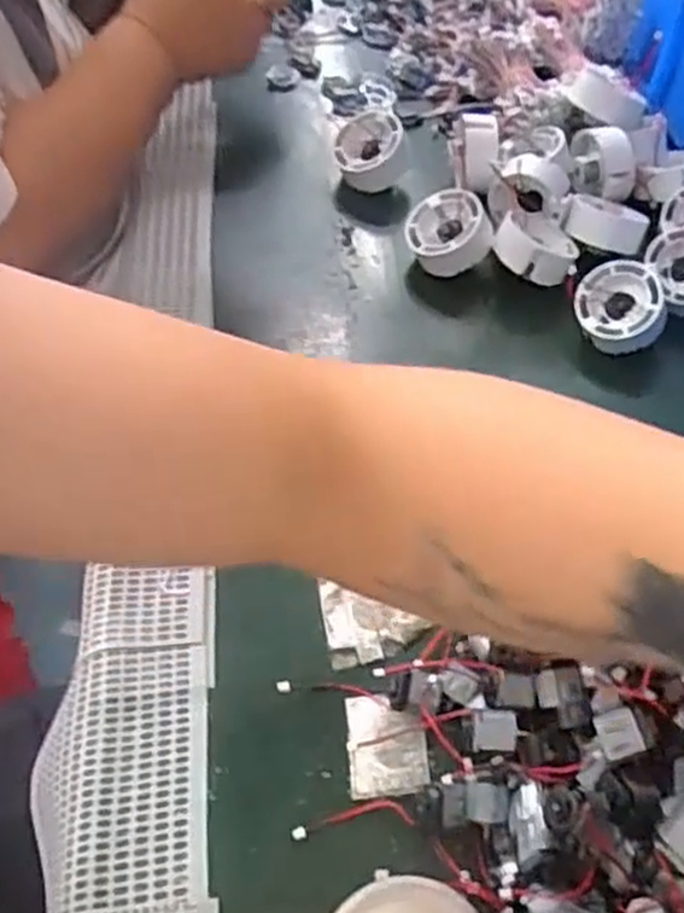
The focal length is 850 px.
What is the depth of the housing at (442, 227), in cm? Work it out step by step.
Endpoints: (410, 251), (488, 215)
Actual size ≈ 5.8 cm
Apparent size = √((488 − 410)² + (251 − 215)²) = 86 px
Depth = focal length × actual size ÷ apparent size = 850 × 5.8 ÷ 86 = 57.3 cm
